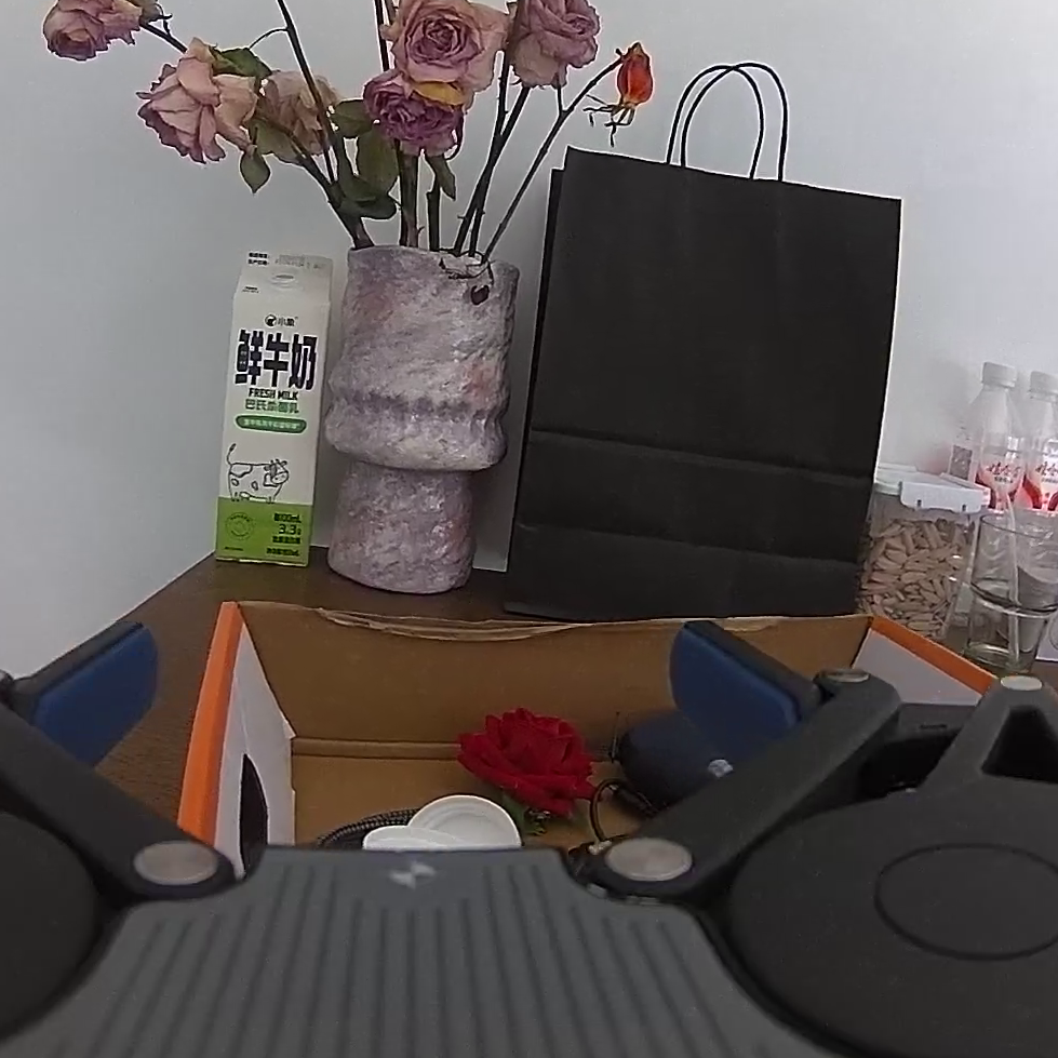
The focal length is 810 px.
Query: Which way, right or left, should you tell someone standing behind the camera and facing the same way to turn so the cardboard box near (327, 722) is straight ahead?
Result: left
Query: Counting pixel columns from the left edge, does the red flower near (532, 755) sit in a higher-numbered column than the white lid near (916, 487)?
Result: no
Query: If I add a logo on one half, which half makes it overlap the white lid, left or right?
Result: right
